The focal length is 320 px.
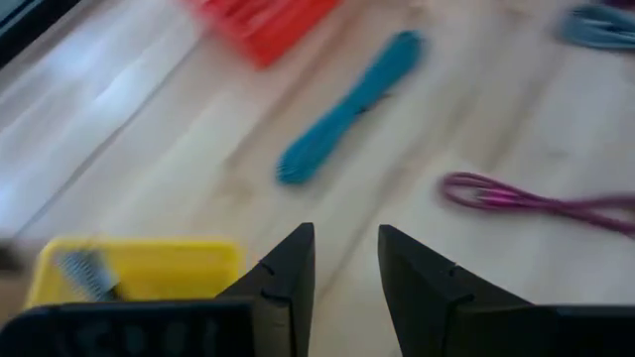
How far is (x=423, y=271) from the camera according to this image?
0.07 metres

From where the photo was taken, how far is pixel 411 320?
0.08 m

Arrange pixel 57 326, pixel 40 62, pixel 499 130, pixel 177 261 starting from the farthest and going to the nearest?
pixel 40 62, pixel 499 130, pixel 177 261, pixel 57 326

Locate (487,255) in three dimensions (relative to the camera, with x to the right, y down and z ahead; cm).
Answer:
(11.7, 5.1, 22.2)

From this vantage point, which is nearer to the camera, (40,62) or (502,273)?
(502,273)

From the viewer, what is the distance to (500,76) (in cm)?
26.4

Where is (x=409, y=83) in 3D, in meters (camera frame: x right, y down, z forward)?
(0.074, -0.081, 0.266)

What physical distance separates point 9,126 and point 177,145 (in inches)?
5.88

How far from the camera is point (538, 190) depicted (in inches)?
9.22

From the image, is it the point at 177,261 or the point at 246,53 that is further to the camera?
the point at 246,53

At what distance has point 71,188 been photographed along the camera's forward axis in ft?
0.82

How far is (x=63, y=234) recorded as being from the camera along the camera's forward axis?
0.785ft

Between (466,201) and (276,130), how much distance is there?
154mm

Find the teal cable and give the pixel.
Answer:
[347, 103]

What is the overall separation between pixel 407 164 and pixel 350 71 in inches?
3.68

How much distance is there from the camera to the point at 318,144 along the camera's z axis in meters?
0.24

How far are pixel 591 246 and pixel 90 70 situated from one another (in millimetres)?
425

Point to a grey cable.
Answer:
(84, 270)

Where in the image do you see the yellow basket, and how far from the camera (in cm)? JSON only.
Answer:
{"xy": [130, 260], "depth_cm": 18.4}

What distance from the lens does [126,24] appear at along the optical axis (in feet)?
0.98
